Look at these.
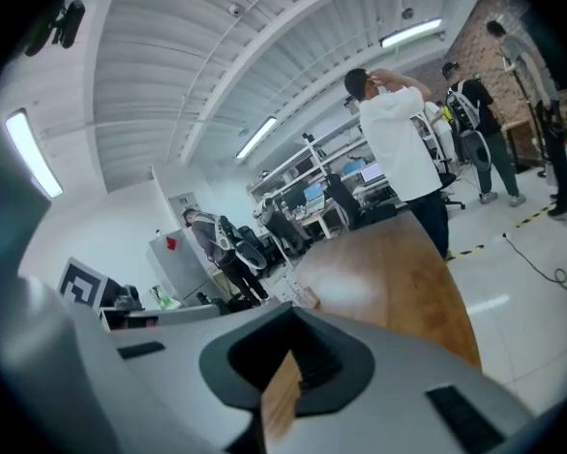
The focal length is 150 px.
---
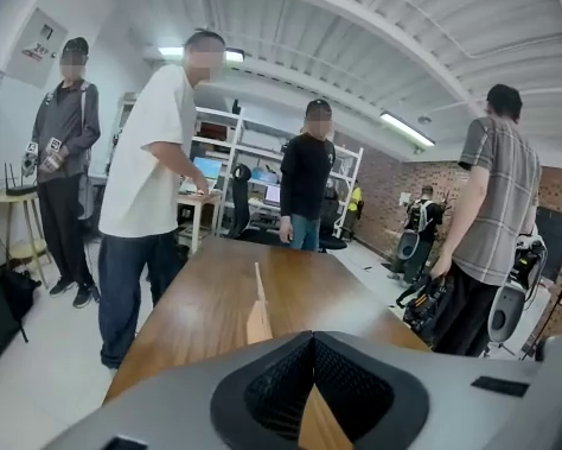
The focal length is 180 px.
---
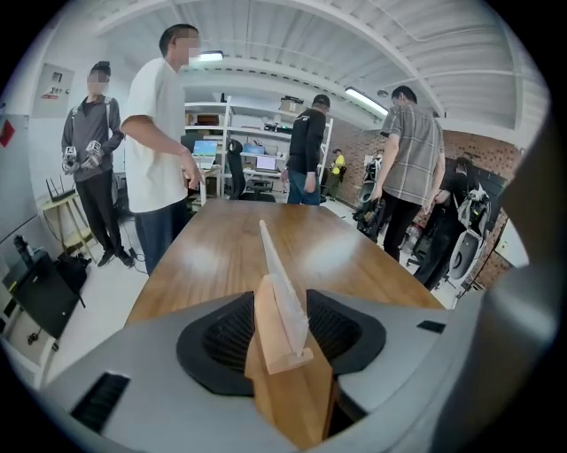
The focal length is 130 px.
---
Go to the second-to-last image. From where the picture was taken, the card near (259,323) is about 0.29 m away.
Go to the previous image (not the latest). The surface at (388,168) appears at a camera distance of 4.46 m.
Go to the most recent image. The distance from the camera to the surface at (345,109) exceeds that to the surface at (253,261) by 2.41 m.
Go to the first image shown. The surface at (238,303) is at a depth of 2.06 m.
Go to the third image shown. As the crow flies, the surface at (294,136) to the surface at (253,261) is 1.31 m.
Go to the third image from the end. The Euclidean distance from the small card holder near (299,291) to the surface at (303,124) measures 3.68 m.
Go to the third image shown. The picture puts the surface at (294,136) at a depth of 1.16 m.
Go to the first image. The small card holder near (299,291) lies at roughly 0.41 m from the camera.
